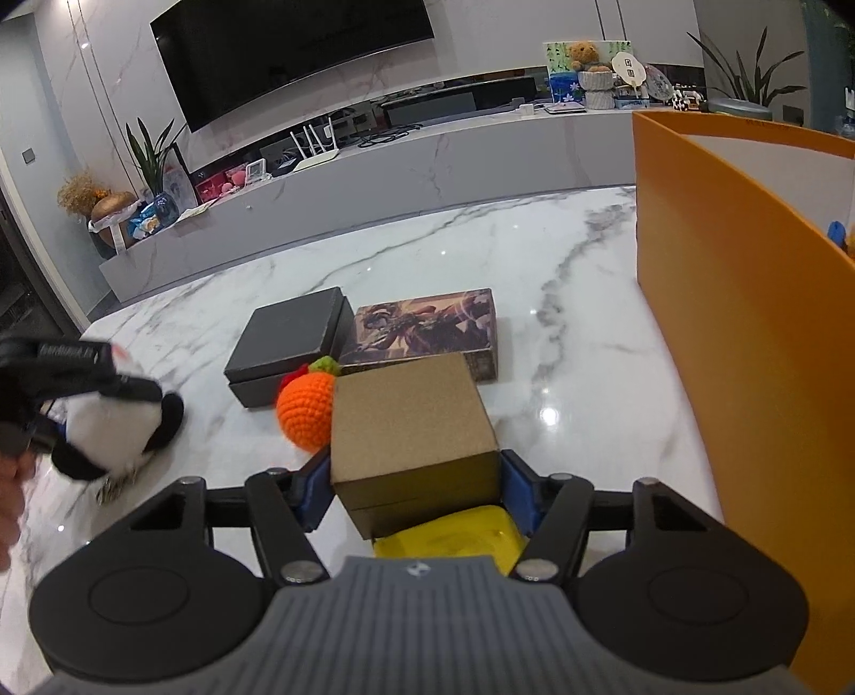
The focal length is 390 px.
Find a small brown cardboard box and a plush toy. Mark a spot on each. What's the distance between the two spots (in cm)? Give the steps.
Small brown cardboard box: at (414, 454), depth ≈ 11.1 cm
Plush toy: at (304, 401), depth ≈ 17.4 cm
Gap across the image ≈ 5.3 cm
Depth gap = 17.4 - 11.1 = 6.3 cm
Distance = √(gap across the image² + depth gap²) = √(5.3² + 6.3²) = 8.2 cm
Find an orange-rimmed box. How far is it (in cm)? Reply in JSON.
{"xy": [749, 293], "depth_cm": 9.1}
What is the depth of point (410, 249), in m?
0.350
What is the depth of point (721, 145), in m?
0.153
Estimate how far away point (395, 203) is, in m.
1.362
